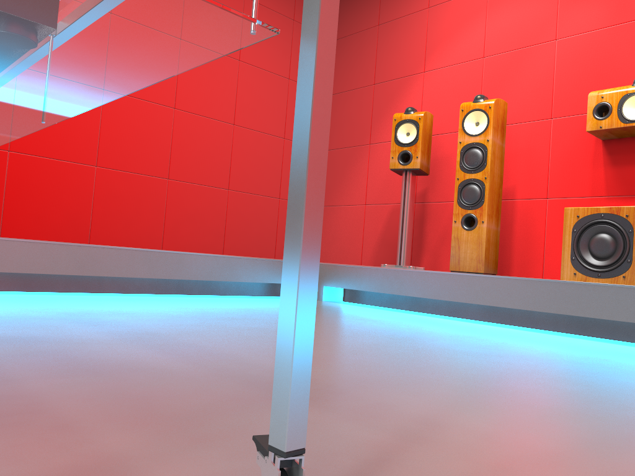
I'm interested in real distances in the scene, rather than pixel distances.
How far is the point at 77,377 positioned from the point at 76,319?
87 cm

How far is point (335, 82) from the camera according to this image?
488 centimetres

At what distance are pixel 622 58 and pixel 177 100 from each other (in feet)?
9.26

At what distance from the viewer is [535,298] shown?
8.46ft

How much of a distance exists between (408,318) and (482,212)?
774 millimetres

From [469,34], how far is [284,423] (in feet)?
12.9

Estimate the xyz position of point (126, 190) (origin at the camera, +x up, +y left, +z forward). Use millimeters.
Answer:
(313, 1261, 3624)

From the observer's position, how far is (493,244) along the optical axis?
10.4 ft

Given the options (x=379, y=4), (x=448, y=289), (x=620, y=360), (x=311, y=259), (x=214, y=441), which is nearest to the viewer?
(x=311, y=259)

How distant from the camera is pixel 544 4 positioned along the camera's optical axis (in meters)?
3.51

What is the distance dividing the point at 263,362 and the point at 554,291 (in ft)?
5.64

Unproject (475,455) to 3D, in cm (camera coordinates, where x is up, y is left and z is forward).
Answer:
(-30, -21, 74)

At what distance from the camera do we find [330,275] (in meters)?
3.59

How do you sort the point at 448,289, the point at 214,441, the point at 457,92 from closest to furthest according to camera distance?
1. the point at 214,441
2. the point at 448,289
3. the point at 457,92

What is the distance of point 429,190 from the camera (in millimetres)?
4036

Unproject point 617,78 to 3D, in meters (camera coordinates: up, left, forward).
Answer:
(0.91, -1.72, 3.15)

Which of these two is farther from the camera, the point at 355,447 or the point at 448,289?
the point at 448,289

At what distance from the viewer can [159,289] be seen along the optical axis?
3.15 m

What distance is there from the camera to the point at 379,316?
280 cm

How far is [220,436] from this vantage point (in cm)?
75

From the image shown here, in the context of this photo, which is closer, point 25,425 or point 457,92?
point 25,425

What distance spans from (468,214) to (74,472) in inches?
111

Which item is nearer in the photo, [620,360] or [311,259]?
[311,259]
